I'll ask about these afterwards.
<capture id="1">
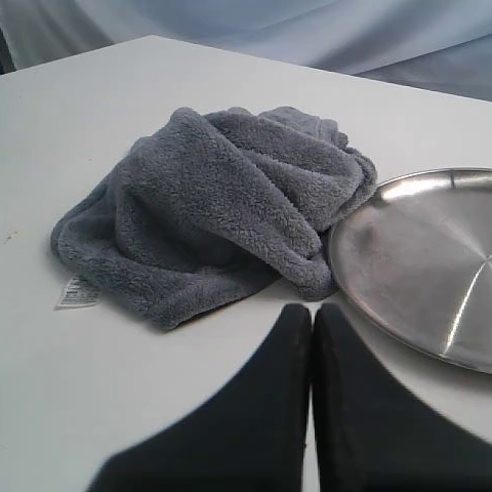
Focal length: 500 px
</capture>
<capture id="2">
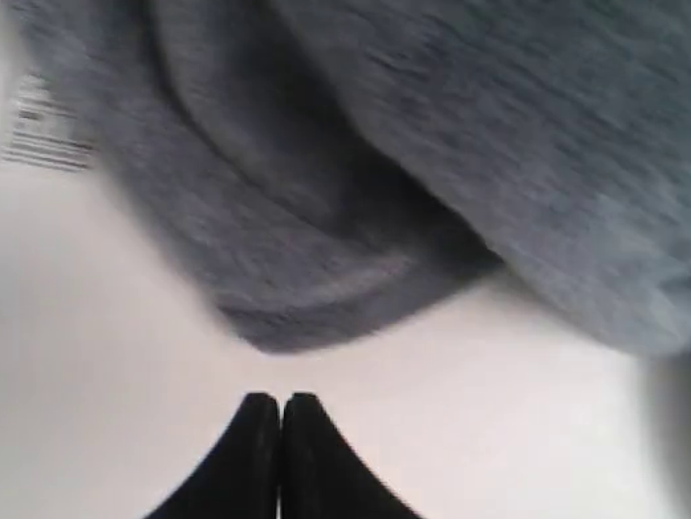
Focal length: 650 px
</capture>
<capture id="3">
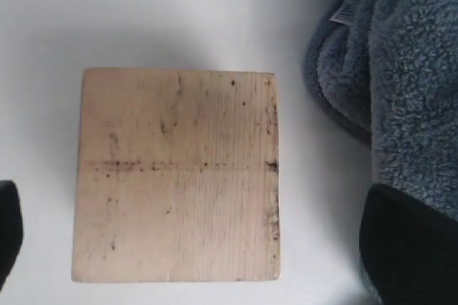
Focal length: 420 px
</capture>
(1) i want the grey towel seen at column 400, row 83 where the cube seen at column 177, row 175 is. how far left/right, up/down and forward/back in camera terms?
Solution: 3.6 inches to the left; 1.4 inches down; 0.6 inches back.
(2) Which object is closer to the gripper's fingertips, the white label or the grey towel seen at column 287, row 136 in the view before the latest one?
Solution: The grey towel.
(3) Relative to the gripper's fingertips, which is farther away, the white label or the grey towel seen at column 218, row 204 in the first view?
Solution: The white label.
